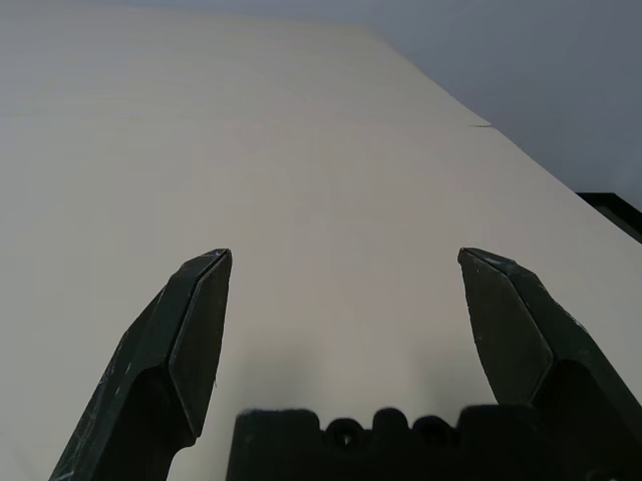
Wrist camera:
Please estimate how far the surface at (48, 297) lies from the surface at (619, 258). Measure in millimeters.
Approx. 335 mm
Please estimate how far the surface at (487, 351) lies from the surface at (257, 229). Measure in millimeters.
Approx. 166 mm
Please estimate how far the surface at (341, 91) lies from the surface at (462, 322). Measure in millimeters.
Approx. 352 mm
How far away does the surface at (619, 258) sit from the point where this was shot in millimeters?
Approx. 256 mm
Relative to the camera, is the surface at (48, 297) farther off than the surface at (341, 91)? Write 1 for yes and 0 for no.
0
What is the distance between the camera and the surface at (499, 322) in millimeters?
Approx. 97 mm
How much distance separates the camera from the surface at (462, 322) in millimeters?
Approx. 200 mm
